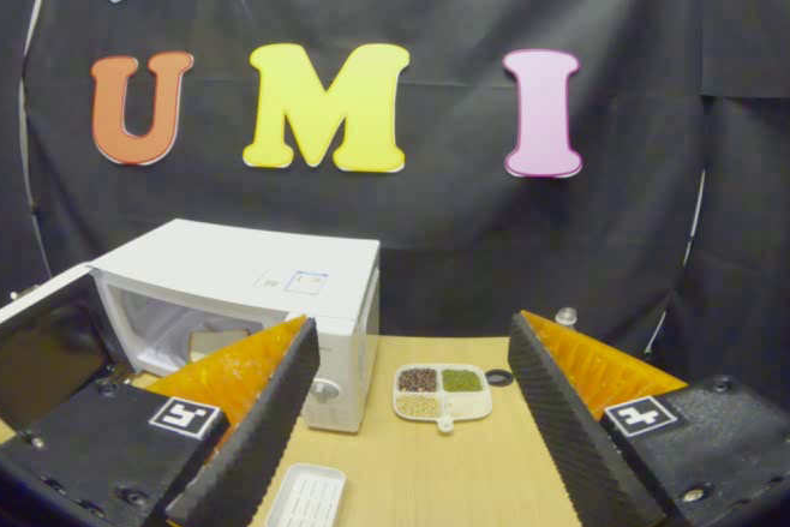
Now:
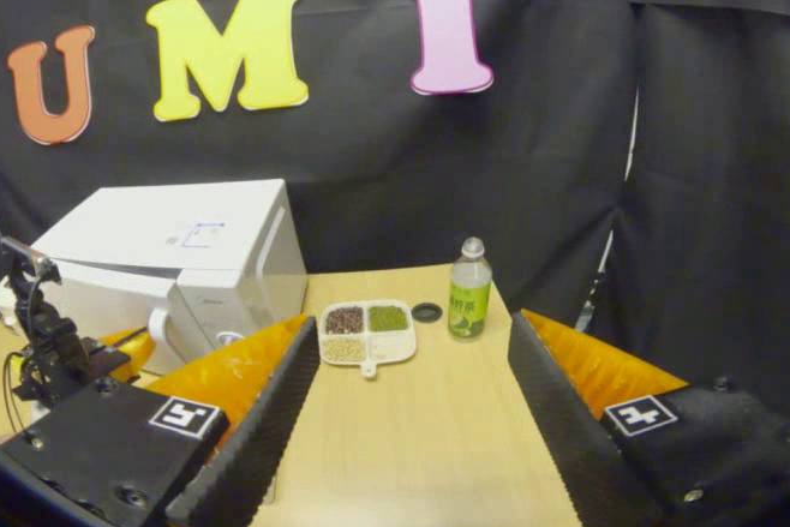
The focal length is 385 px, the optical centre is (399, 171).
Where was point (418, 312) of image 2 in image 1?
[490, 377]
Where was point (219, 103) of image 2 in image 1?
[313, 158]
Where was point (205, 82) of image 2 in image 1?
[302, 134]
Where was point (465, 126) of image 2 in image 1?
[548, 209]
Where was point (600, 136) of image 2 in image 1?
[667, 221]
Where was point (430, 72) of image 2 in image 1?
[524, 155]
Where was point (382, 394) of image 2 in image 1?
[455, 447]
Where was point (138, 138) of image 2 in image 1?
[220, 177]
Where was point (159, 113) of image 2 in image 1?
[248, 157]
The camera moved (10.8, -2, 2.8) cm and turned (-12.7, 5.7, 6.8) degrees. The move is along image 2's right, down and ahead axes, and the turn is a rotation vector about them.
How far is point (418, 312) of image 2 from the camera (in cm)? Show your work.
Same point in image 1: (490, 377)
Lens distortion: too large to triangulate
Depth ≈ 65.0 cm
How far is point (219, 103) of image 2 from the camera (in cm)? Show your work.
Same point in image 1: (313, 158)
Lens distortion: too large to triangulate
Depth ≈ 75.6 cm
